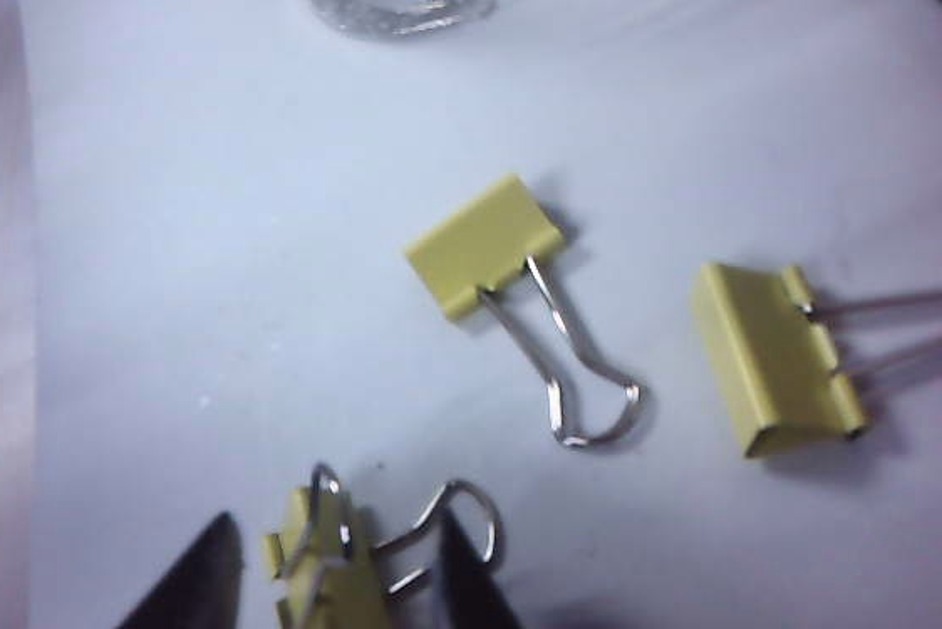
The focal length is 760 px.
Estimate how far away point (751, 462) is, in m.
0.107
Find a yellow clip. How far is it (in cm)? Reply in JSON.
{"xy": [786, 393], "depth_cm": 10.1}
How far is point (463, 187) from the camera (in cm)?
15.6
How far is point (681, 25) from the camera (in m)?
0.156
